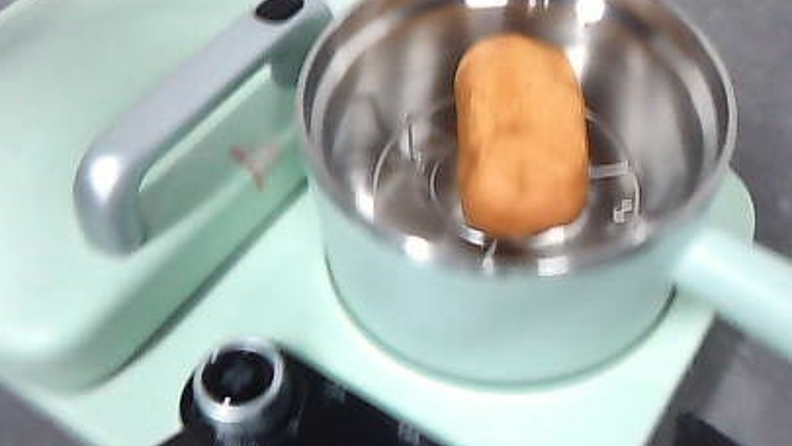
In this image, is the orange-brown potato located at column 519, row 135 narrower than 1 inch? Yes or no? No.
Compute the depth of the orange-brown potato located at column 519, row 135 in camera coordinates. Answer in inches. 12 inches, roughly.
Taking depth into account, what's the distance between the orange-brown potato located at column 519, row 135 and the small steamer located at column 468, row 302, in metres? approx 0.06 metres
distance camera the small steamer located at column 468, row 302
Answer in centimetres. That's 29 centimetres.
